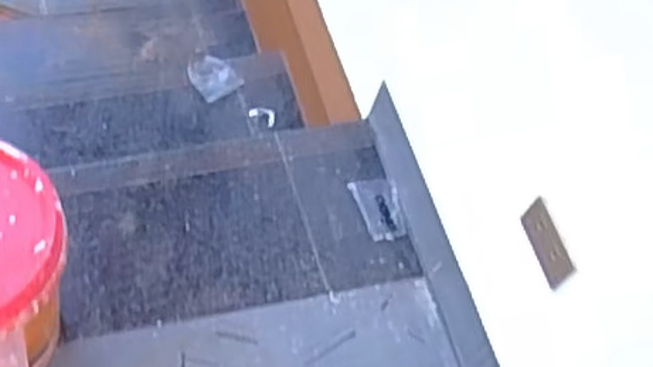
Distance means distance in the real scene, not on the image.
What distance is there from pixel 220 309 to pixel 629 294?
662 millimetres

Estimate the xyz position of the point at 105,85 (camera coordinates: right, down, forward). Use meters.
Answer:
(-0.485, -0.215, 1.864)

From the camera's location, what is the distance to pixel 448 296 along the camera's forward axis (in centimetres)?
157.4

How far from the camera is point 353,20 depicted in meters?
1.842

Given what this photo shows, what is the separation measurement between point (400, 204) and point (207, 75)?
57.1cm

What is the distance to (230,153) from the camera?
1.690 meters

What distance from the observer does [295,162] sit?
1675 millimetres

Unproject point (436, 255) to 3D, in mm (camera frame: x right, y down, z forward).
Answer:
(196, 132, 1593)

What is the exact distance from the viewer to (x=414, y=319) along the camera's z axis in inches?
61.14

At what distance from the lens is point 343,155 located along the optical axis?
170.4 cm

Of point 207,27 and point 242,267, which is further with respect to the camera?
point 207,27

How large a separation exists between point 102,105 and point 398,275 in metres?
0.746

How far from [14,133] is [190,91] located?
1.282 feet

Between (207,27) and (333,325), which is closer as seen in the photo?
(333,325)

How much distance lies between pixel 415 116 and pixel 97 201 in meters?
0.602

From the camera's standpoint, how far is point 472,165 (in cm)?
147.0

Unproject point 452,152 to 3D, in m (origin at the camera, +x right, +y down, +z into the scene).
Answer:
(0.209, -0.051, 1.513)

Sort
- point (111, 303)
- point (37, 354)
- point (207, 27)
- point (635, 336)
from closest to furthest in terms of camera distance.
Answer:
point (635, 336), point (37, 354), point (111, 303), point (207, 27)

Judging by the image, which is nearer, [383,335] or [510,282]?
[510,282]

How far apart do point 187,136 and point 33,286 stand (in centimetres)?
79.4

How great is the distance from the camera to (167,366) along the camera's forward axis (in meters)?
1.417

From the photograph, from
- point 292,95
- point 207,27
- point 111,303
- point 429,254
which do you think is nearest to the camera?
point 111,303

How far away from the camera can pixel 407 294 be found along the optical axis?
5.176 feet
